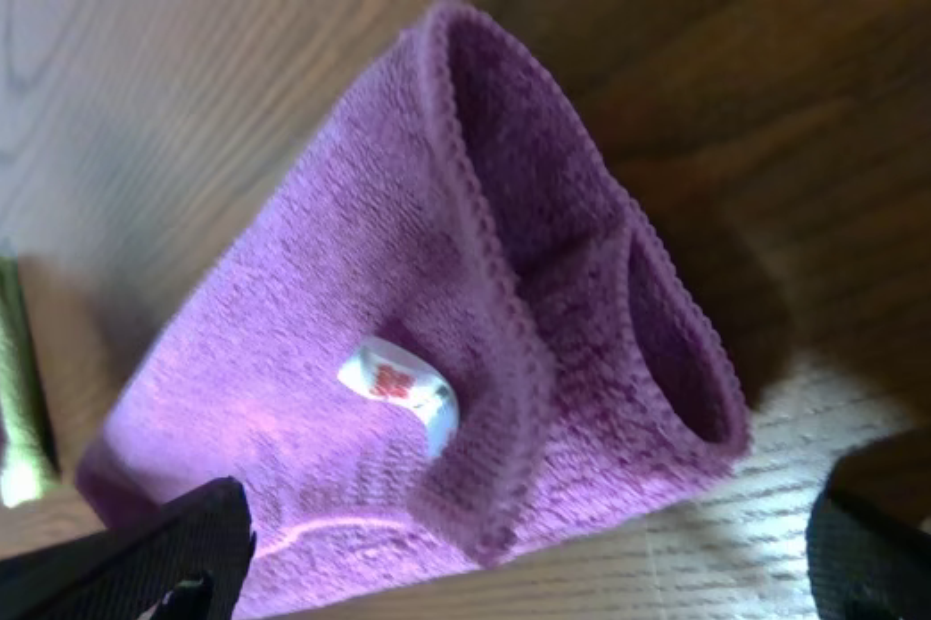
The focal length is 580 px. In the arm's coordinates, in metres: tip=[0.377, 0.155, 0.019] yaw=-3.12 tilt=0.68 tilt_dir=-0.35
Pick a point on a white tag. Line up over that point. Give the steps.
White tag: pixel (382, 373)
Spot straight below the gripper: (544, 516)
Error right in the image ≈ -0.040 m
Error up in the image ≈ 0.019 m
Image right, in the arm's axes = (cos(yaw), sin(yaw)) = (cos(-3.12), sin(-3.12)) = (-1.000, -0.022)
Image up, in the arm's axes = (-sin(yaw), cos(yaw)) = (0.022, -1.000)
Move = error right × image right + error up × image up = -0.040 × (-1.000, -0.022) + 0.019 × (0.022, -1.000) = (0.040, -0.018) m
New position = tip + move = (0.377, 0.155) + (0.040, -0.018) = (0.417, 0.137) m
Distance to move = √(0.040² + (-0.018)²) = 0.044 m
Lined up before the move (within 0.02 m)? 0.044 ≥ 0.02, so no
